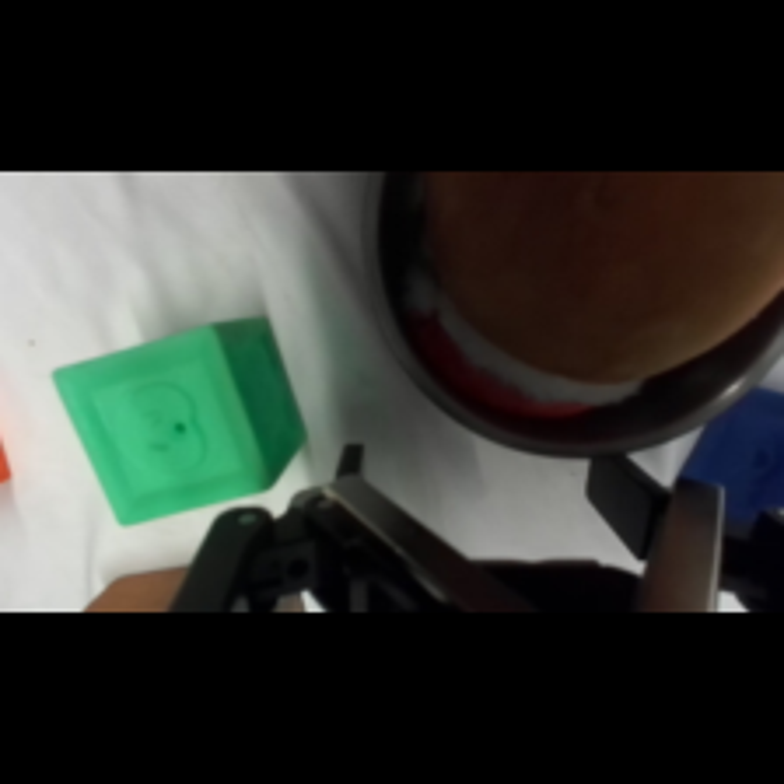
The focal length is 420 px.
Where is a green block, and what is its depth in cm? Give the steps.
Position in the image: (176, 421)
Endpoints: (160, 341), (207, 503)
Apparent span = √((207 - 160)² + (503 - 341)²) = 169 px
Actual span ≈ 5.5 cm
Distance = focal length · actual span / apparent span = 420 · 5.5 / 169 = 13.7 cm
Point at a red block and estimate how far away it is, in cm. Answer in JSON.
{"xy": [5, 460], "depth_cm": 19.2}
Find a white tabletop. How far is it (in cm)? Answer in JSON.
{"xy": [194, 246], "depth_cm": 17.1}
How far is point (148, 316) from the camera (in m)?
0.177
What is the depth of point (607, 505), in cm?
13.7
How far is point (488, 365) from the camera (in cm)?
13.6
